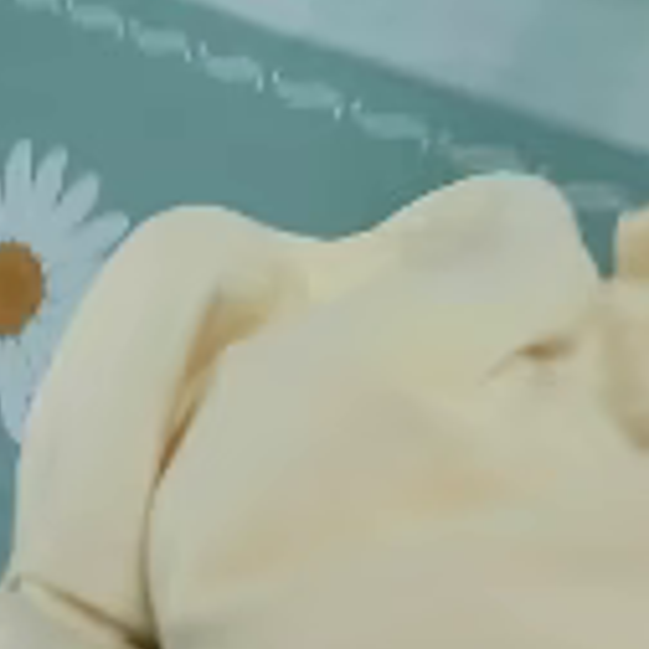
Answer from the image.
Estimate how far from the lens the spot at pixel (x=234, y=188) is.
415 mm

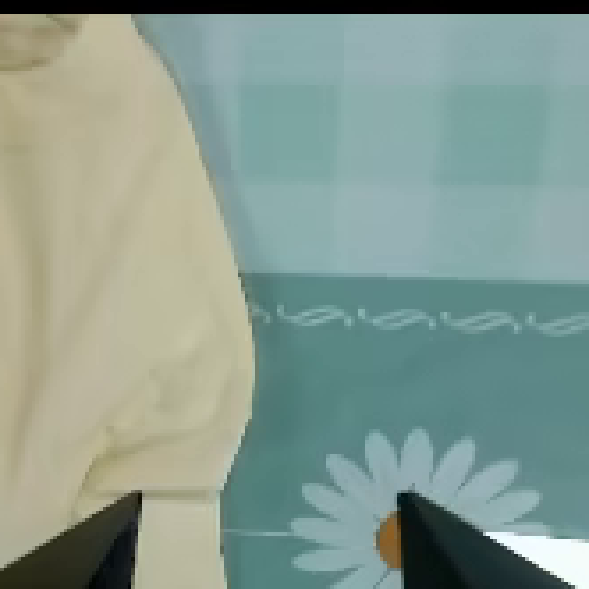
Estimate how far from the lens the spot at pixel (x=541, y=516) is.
380 mm

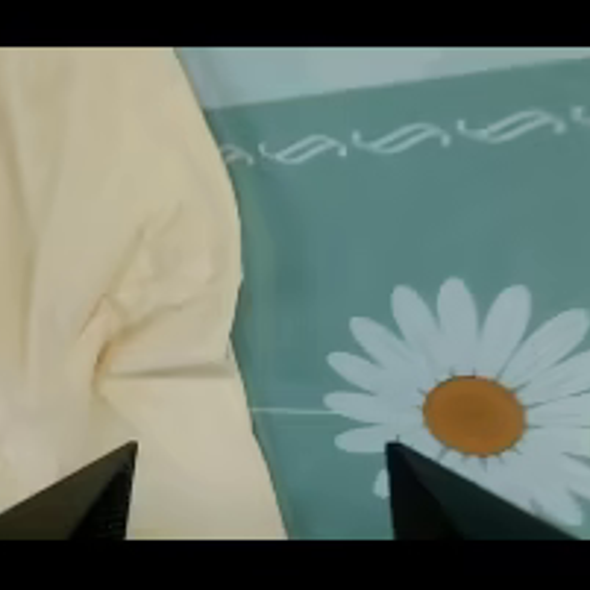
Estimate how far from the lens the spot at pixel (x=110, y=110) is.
264 mm

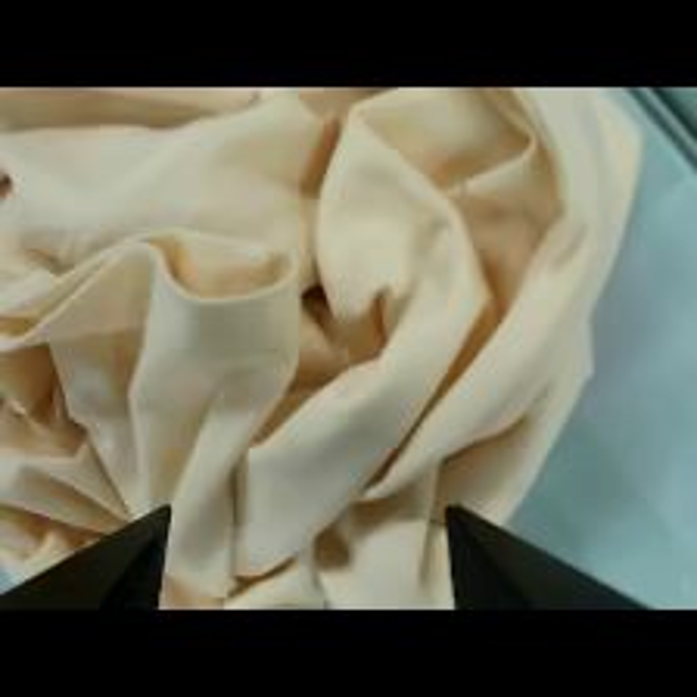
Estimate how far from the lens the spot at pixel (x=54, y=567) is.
150 mm

